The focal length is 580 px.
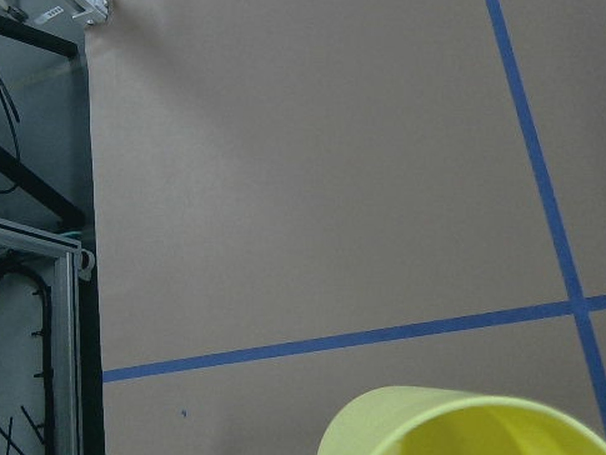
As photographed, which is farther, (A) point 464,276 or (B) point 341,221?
(B) point 341,221

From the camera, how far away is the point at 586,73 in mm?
453

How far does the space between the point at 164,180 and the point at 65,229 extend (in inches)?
45.02

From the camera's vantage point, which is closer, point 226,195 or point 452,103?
point 452,103

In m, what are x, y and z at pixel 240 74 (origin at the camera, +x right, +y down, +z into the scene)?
(-0.059, -0.145, 0.544)

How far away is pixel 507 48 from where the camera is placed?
47.5cm

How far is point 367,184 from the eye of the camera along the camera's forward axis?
48.5 cm

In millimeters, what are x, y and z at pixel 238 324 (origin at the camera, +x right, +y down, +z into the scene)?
(-55, 82, 494)

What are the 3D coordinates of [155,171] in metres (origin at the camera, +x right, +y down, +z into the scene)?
(-0.140, -0.053, 0.548)

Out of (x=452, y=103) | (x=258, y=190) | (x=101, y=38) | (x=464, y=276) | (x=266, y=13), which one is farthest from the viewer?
(x=101, y=38)

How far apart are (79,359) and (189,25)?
3.452ft

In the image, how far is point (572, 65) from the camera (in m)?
0.46

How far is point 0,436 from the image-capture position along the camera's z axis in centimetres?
137.5

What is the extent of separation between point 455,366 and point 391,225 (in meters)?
0.12

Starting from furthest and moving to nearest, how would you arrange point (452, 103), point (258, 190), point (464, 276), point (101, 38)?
point (101, 38) > point (258, 190) > point (452, 103) > point (464, 276)

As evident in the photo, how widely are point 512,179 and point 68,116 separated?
1513mm

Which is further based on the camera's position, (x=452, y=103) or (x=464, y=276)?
(x=452, y=103)

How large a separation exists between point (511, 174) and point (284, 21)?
0.25 m

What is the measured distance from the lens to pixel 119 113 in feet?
1.88

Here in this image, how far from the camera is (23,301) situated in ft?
4.71

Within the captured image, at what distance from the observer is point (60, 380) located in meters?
1.35

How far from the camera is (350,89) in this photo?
1.665 ft

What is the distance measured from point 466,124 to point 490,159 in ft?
0.12
